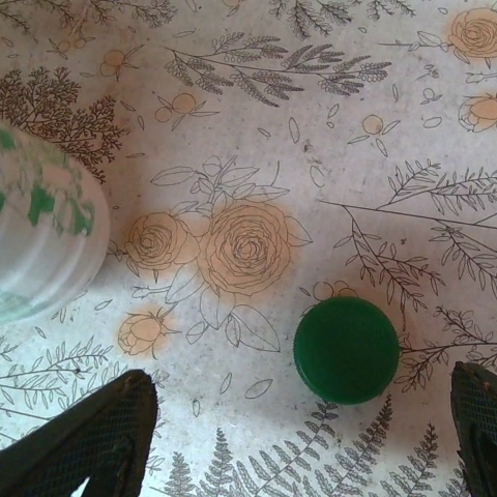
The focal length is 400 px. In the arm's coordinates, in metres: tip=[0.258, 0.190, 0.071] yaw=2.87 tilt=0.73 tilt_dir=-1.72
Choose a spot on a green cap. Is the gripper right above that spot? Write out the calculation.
Green cap: pixel (347, 342)
Going straight down, the gripper lands at: (318, 376)
Gap right in the picture ≈ 0.011 m
Gap up in the picture ≈ 0.012 m
Picture right, in the arm's axes = (cos(yaw), sin(yaw)) = (cos(2.87), sin(2.87)) = (-0.963, 0.268)
Picture up, in the arm's axes = (-sin(yaw), cos(yaw)) = (-0.268, -0.963)
Move = gap right · picture right + gap up · picture up = 0.011 · (-0.963, 0.268) + 0.012 · (-0.268, -0.963) = (-0.014, -0.009) m
New position = tip + move = (0.258, 0.190) + (-0.014, -0.009) = (0.244, 0.181) m
Distance to move = √((-0.014)² + (-0.009)²) = 0.017 m
Lined up (within 0.02 m)? 0.017 < 0.02, so yes
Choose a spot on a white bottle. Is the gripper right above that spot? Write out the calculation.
White bottle: pixel (34, 207)
Going straight down, the gripper lands at: (318, 376)
Gap right in the picture ≈ -0.076 m
Gap up in the picture ≈ 0.049 m
Picture right, in the arm's axes = (cos(yaw), sin(yaw)) = (cos(2.87), sin(2.87)) = (-0.963, 0.268)
Picture up, in the arm's axes = (-sin(yaw), cos(yaw)) = (-0.268, -0.963)
Move = gap right · picture right + gap up · picture up = -0.076 · (-0.963, 0.268) + 0.049 · (-0.268, -0.963) = (0.060, -0.068) m
New position = tip + move = (0.258, 0.190) + (0.060, -0.068) = (0.318, 0.122) m
Distance to move = √(0.060² + (-0.068)²) = 0.091 m
Lined up (within 0.02 m)? 0.091 ≥ 0.02, so no
